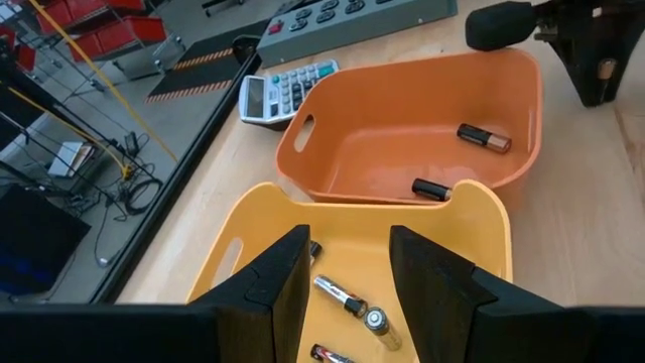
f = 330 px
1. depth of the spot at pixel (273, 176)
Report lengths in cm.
41.2 centimetres
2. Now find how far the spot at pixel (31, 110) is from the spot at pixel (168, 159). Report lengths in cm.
108.1 centimetres
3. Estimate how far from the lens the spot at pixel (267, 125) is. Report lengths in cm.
45.6 centimetres
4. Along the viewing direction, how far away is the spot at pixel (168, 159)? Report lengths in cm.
261.1 centimetres
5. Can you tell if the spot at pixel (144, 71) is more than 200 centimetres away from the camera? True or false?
true
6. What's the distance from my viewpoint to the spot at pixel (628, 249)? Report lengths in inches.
8.6 inches
